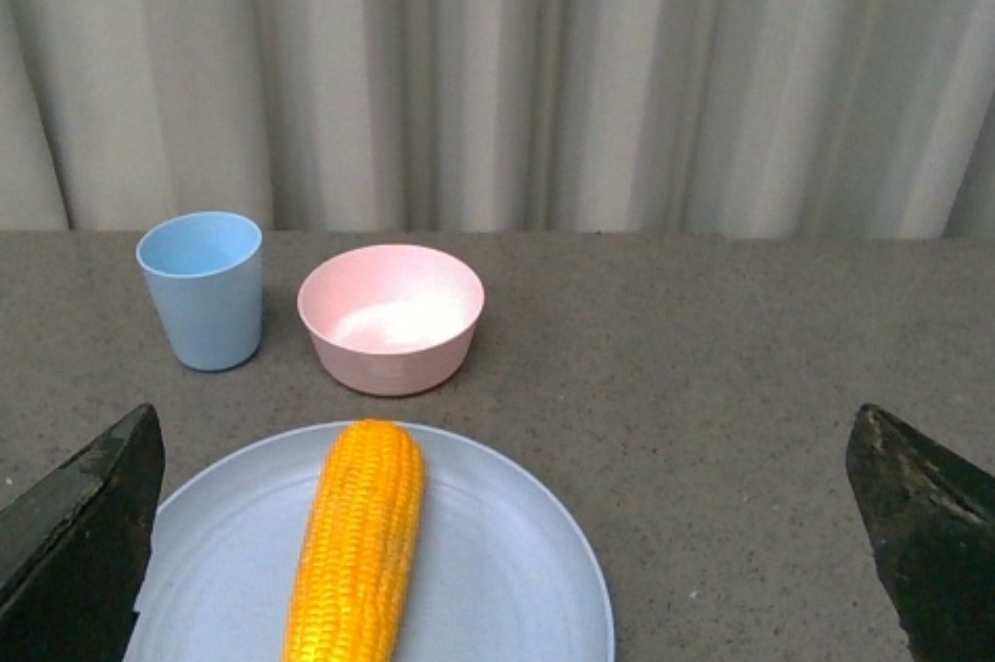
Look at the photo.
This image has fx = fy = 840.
Prompt: For someone standing behind the camera and looking the same way, is the corn to their left or right?
Response: Left.

Prompt: To blur out the corn for privacy, which half of the image should I blur, right or left?
Response: Left.

